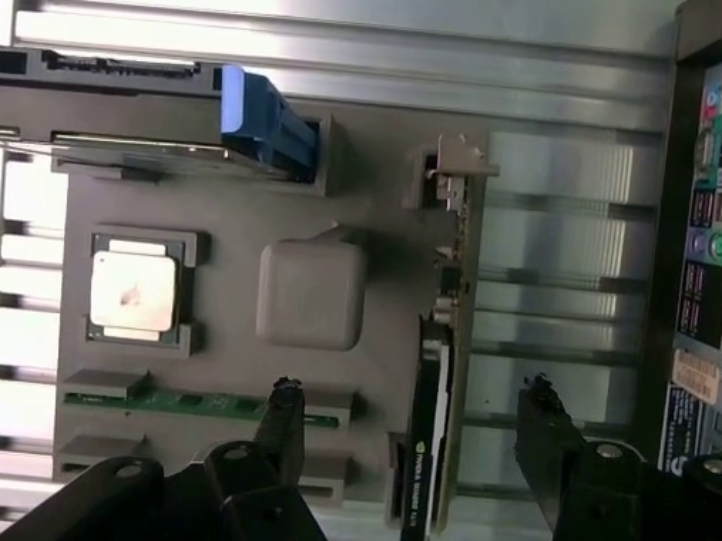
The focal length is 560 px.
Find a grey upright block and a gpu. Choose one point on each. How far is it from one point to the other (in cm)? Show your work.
Grey upright block: at (309, 293), depth ≈ 15.4 cm
Gpu: at (433, 366), depth ≈ 22.0 cm
Gap in the image plane ≈ 5.4 cm
Depth gap = 22.0 - 15.4 = 6.6 cm
Total distance = √(gap in the image plane² + depth gap²) = √(5.4² + 6.6²) = 8.5 cm
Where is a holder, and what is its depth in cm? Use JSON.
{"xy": [361, 208], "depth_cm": 29.3}
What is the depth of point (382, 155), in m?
0.292
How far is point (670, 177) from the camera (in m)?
0.279
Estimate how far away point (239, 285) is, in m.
0.294
